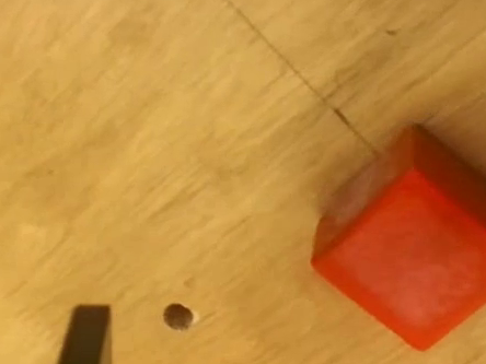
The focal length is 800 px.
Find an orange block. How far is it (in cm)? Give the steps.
Location: (424, 251)
Endpoints: (368, 311), (478, 174)
Apparent size = √((478 - 368)² + (311 - 174)²) = 176 px
True size ≈ 4.3 cm
Depth = focal length · true size / apparent size = 800 · 4.3 / 176 = 19.5 cm
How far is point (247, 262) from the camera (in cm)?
23.5
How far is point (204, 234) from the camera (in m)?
0.234
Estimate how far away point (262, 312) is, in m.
0.241
